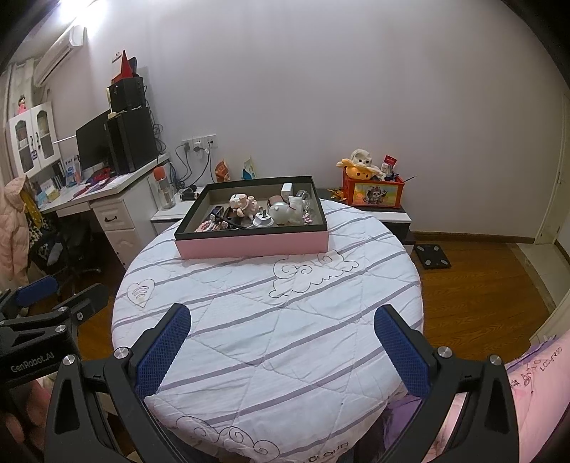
**Depth estimate for the spot at (448,128), please. [centimeters]**
96.9 cm.

**If I'm looking through this camera, how far away is the orange toy box at (372,192)? [centimeters]**
108.4 cm.

**In this picture, how far from the camera is the scale at (433,254)? [centimeters]**
133.8 cm.

**Estimate the camera's range to the spot at (129,287). [centimeters]**
34.2 cm.

**Estimate how far the orange toy box at (372,192) lies from the round table at (270,320) in the physical scene. [centimeters]**
101.8 cm.

